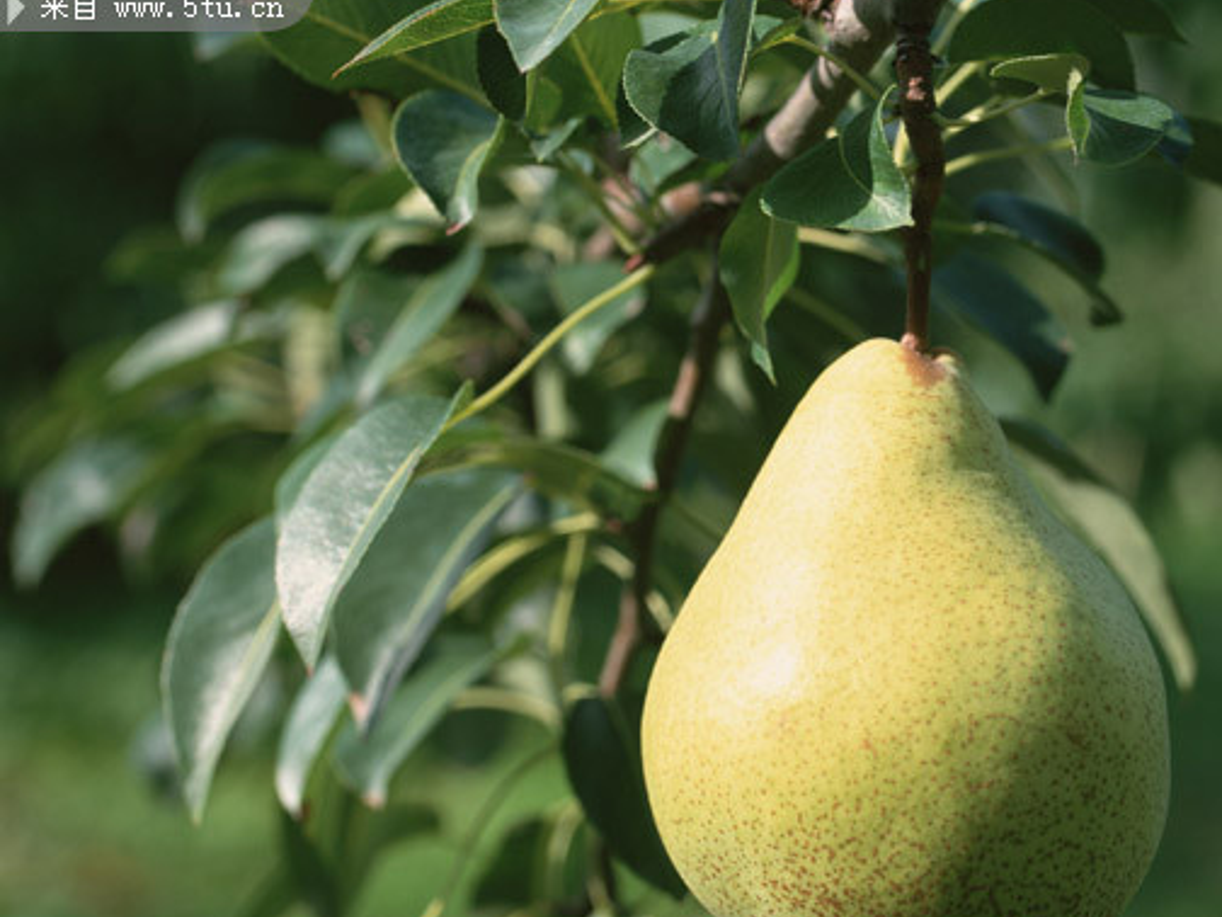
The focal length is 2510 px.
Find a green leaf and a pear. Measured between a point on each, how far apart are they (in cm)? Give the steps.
Green leaf: at (219, 653), depth ≈ 44.9 cm
Pear: at (905, 699), depth ≈ 35.6 cm
Offset across the image ≈ 11.8 cm
Depth offset = 44.9 - 35.6 = 9.3 cm
Total distance = √(offset across the image² + depth offset²) = √(11.8² + 9.3²) = 15.0 cm
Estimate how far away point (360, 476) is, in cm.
40.0
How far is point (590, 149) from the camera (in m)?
0.441
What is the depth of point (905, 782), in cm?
35.6
